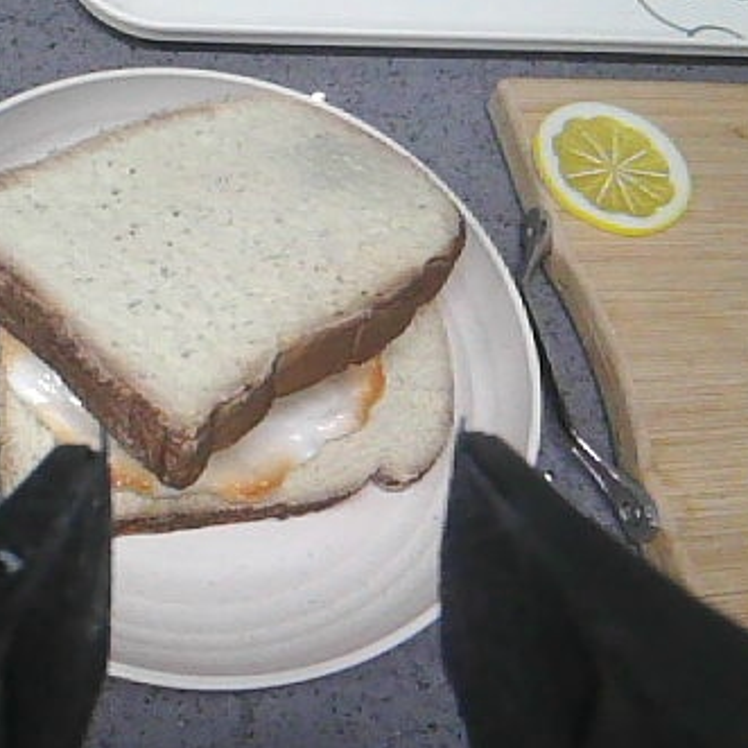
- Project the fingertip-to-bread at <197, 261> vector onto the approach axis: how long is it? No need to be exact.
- 182 mm
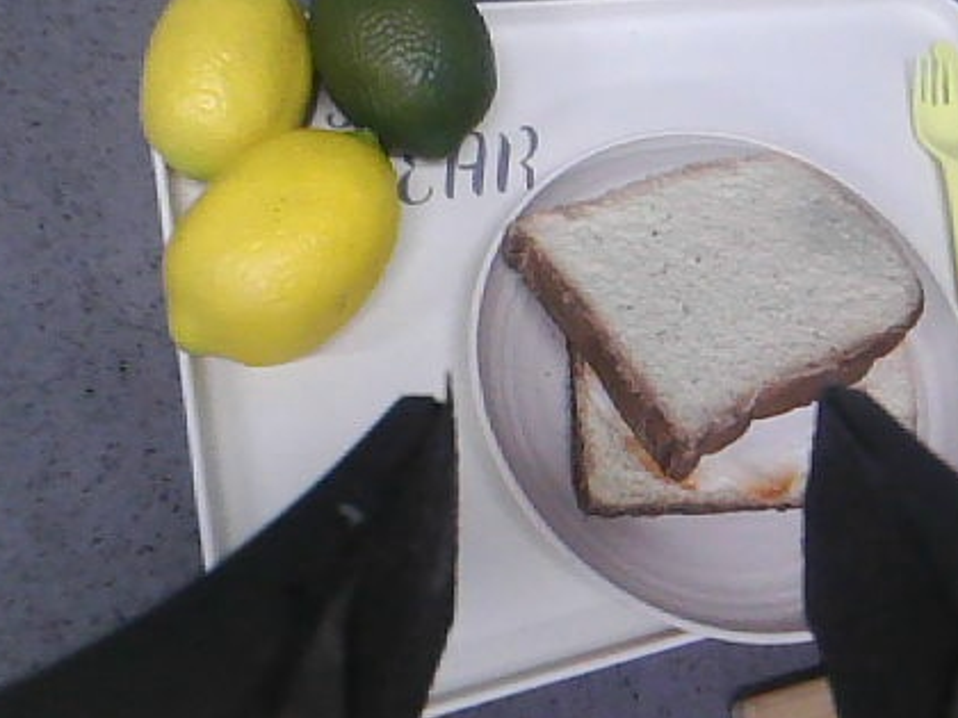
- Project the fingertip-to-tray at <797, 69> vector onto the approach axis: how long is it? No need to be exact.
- 414 mm
